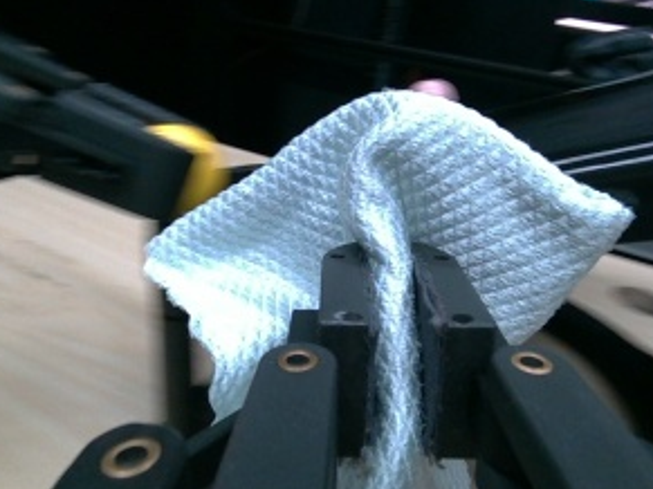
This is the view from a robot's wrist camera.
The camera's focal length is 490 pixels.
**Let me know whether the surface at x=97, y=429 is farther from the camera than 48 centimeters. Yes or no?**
no

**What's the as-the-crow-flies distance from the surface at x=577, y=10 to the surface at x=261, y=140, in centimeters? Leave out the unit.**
96.8

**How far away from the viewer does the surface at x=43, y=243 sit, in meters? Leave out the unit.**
0.366

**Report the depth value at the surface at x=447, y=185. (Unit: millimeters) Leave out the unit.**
112

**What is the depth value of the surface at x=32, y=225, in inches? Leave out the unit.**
15.3

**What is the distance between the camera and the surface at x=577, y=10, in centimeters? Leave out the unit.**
133.8

